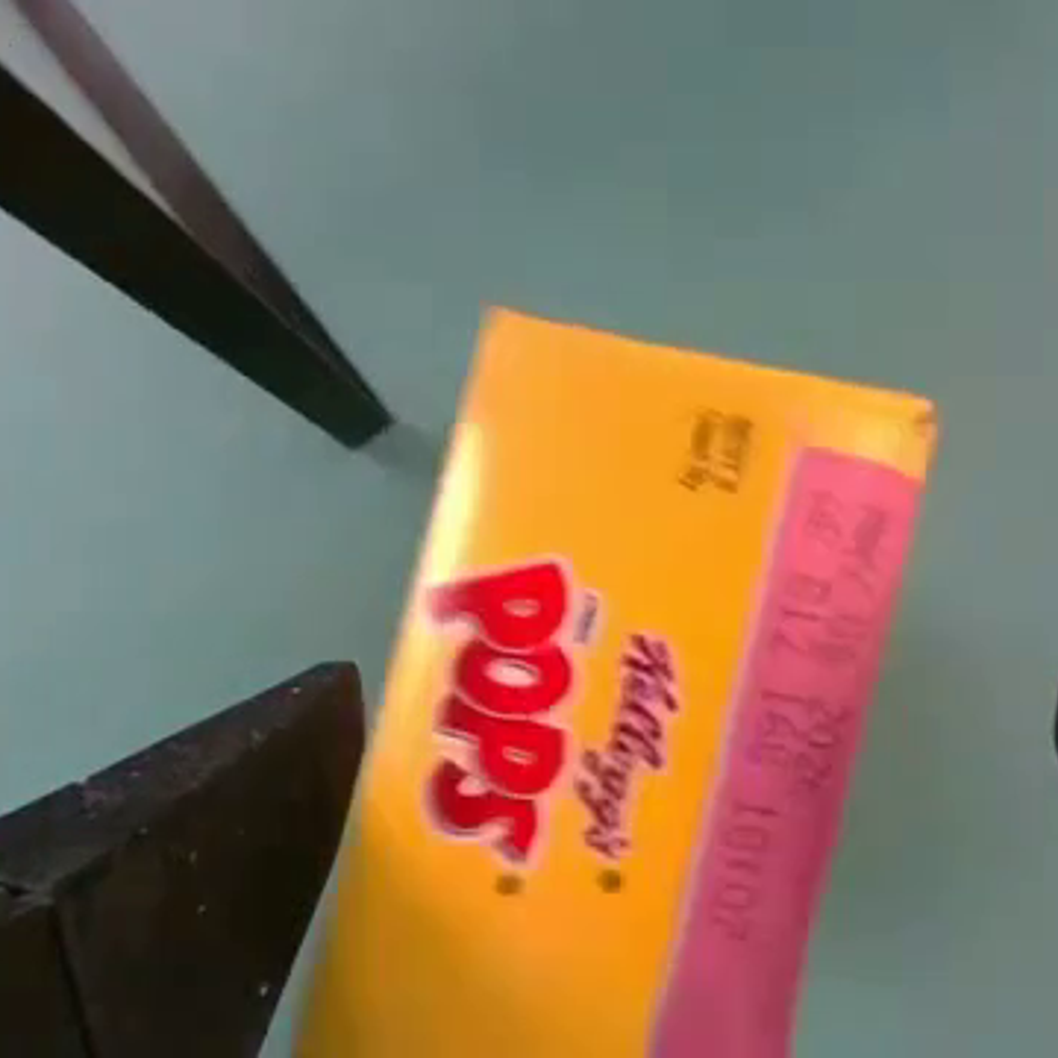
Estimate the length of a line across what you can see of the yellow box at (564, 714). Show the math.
Real size ≈ 4.0 cm
Edge pixels: (393, 672), (844, 783)
Apparent size = √((844 − 393)² + (783 − 672)²) = 464 px
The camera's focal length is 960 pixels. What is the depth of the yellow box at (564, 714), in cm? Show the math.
Distance from the camera = focal length × real size ÷ apparent size = 960 × 4.0 ÷ 464 = 8.3 cm
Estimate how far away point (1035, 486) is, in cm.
20.8
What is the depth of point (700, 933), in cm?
7.6
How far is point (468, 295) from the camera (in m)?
0.22
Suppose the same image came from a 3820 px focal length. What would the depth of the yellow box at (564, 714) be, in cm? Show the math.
Distance from the camera = focal length × real size ÷ apparent size = 3820 × 4.0 ÷ 464 = 32.9 cm
